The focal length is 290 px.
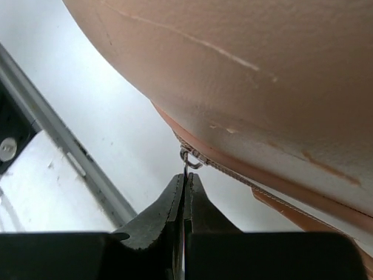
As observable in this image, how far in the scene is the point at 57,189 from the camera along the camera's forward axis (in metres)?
0.316

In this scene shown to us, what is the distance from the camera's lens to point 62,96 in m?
0.354

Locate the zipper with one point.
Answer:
(254,185)

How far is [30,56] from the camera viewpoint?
0.401 m

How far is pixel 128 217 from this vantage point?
27.3 centimetres

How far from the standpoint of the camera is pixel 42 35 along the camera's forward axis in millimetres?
402

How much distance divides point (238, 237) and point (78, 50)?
37.7 centimetres

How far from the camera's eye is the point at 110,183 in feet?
0.957

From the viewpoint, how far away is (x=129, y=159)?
289 millimetres

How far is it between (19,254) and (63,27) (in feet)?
1.350

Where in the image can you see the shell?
(291, 51)

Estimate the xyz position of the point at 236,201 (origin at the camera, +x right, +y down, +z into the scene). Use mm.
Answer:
(40, 50, 234)

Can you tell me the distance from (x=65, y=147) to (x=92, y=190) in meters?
0.066

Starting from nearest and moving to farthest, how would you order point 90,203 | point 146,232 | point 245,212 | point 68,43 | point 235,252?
1. point 235,252
2. point 146,232
3. point 245,212
4. point 90,203
5. point 68,43

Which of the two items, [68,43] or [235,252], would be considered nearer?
[235,252]

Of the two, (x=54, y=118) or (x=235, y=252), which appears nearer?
(x=235, y=252)

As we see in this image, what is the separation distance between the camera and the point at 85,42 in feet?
1.182

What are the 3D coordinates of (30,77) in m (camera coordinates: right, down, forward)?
(-0.204, -0.082, 0.389)

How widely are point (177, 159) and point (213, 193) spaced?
46mm
